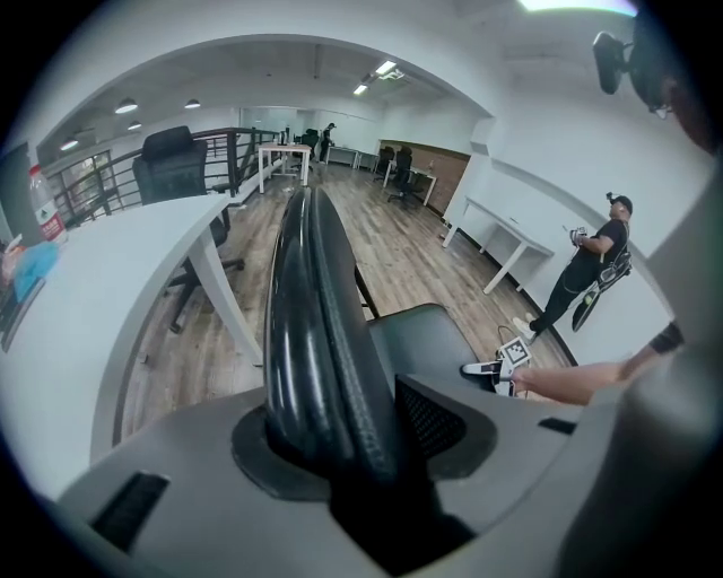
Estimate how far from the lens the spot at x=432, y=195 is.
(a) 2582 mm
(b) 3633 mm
b
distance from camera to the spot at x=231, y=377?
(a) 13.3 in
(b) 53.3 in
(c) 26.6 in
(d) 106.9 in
c
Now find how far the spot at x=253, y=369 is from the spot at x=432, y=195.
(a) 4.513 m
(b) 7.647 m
a
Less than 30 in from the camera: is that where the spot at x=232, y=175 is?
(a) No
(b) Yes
a
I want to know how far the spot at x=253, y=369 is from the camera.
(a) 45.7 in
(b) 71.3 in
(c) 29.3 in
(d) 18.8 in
c
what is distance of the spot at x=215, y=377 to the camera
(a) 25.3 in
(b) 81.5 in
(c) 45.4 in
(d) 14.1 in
a
